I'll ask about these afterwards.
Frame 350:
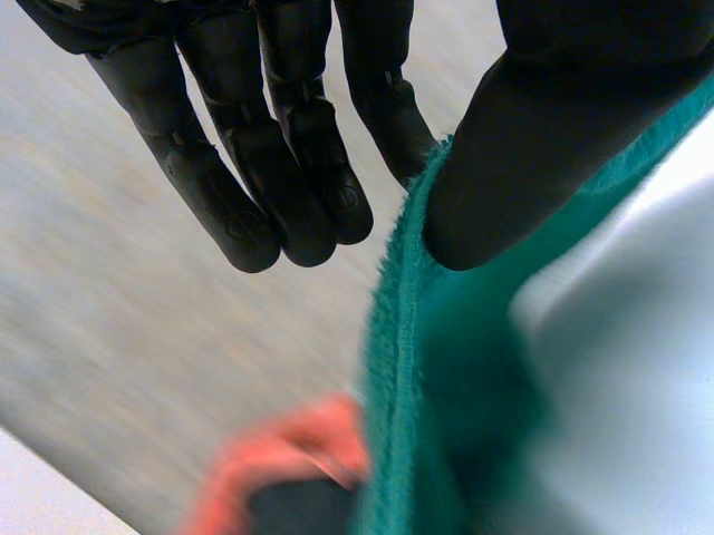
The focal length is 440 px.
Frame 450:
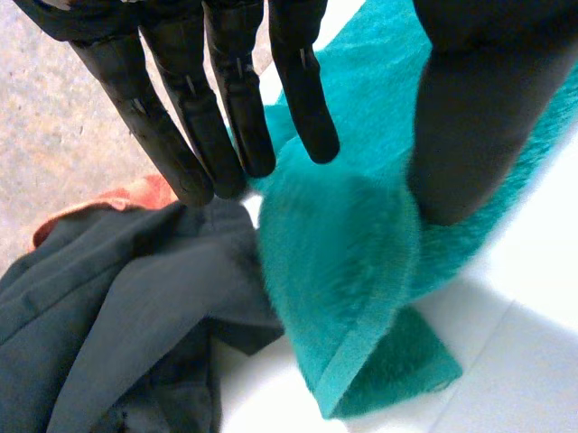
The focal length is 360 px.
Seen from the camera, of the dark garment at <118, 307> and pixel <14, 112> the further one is pixel <14, 112>.
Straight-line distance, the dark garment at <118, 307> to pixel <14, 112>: 450 mm.
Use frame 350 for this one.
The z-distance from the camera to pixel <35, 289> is 538 mm.
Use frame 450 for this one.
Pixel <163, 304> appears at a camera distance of 178 mm.
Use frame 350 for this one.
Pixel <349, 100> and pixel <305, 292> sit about 277 mm from each other.
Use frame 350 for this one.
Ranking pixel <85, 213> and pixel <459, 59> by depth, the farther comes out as pixel <459, 59>.
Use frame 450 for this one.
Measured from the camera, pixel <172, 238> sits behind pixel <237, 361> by 51 mm.
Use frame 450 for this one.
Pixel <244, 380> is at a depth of 190 mm.
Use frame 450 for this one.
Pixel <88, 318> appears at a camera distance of 186 mm.
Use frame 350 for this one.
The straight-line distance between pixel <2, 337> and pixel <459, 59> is 717 mm.
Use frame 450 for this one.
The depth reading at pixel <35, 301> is 182 mm.
